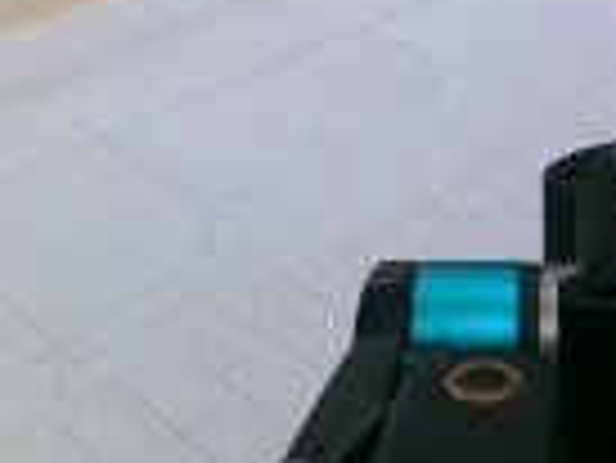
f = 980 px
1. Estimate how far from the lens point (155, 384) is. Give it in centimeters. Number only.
29.7
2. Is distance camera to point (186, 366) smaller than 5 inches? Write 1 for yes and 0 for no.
0
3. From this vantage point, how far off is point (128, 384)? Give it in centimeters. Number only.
29.9
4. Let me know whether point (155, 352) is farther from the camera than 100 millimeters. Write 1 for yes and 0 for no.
1
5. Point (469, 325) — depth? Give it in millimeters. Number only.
83
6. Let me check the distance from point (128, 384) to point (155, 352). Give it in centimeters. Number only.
1.3
